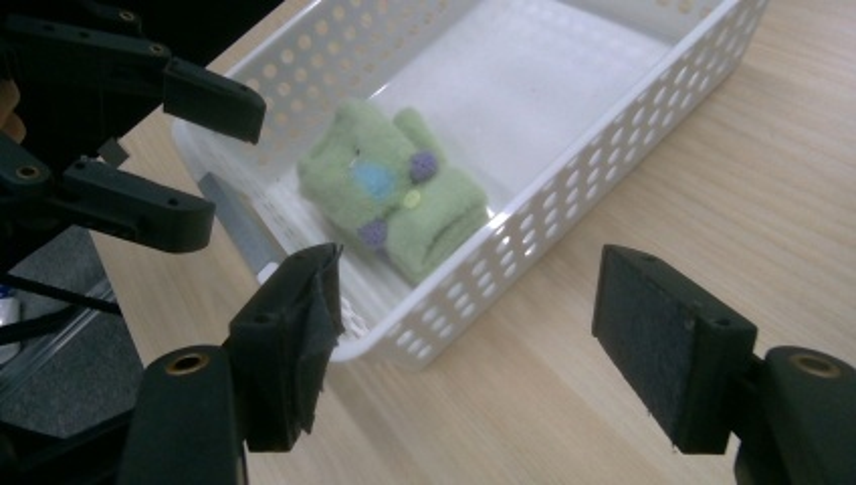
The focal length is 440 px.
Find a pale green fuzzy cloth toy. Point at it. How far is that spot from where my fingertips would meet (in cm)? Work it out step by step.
Where the fingertips would meet: at (461, 268), depth: about 11.2 cm
Pale green fuzzy cloth toy: at (404, 205), depth: about 24.5 cm
Forward = object depth - fingertip depth = 24.5 - 11.2 = 13.3 cm
Right of the fingertips: about -2.1 cm
Down from the fingertips: about -2.7 cm
Straight-line distance = sqrt(forward^2 + right^2 + down^2) = sqrt(13.3^2 + (-2.1)^2 + (-2.7)^2) = 13.7 cm
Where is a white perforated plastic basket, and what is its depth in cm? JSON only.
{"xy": [552, 85], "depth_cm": 29.3}
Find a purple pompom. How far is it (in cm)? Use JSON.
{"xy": [422, 160], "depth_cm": 24.1}
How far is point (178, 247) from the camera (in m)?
0.150
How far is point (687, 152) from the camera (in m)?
0.245
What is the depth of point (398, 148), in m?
0.241
